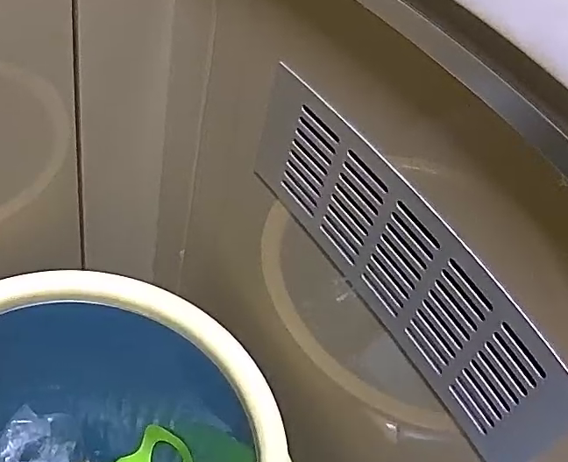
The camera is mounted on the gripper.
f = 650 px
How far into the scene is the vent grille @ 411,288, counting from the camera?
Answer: 317 mm
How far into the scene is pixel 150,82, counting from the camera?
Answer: 441 mm
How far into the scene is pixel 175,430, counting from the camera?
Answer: 527 mm
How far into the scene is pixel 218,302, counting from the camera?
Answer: 507 mm
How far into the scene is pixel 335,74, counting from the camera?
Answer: 313 mm
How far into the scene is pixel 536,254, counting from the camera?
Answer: 247 mm
